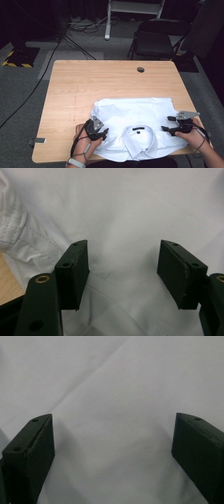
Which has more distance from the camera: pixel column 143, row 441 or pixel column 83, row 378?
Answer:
Probably pixel column 83, row 378.
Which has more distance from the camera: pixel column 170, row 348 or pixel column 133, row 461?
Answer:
Probably pixel column 170, row 348.
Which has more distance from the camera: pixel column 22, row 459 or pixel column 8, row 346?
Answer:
Probably pixel column 8, row 346.
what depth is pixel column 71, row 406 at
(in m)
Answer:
Close to 0.107 meters.
